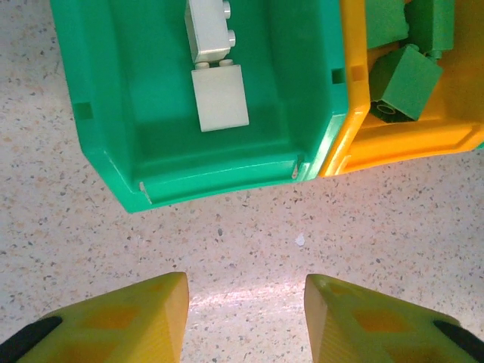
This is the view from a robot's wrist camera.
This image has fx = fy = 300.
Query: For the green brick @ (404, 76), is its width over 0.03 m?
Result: Yep
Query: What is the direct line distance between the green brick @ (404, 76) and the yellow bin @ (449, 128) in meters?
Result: It's about 0.045 m.
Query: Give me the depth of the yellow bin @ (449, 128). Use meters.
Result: Approximately 0.189 m.
